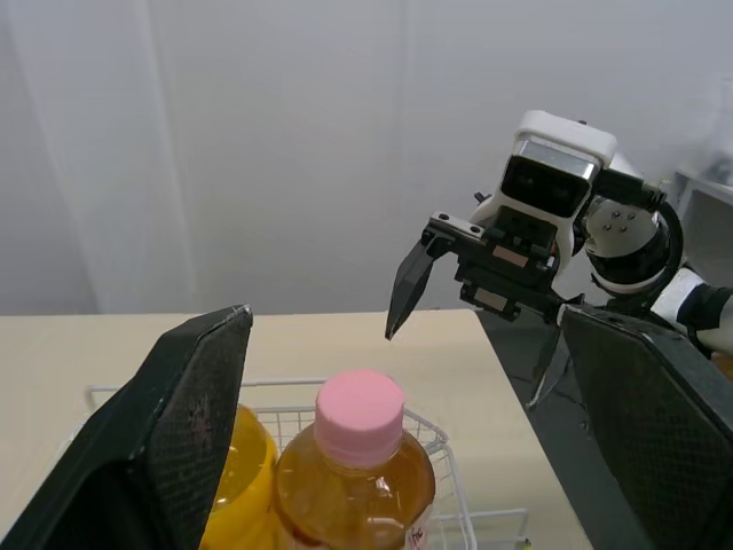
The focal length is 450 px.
Could you tell me the width of the pink cap?
approximately 3.0 centimetres
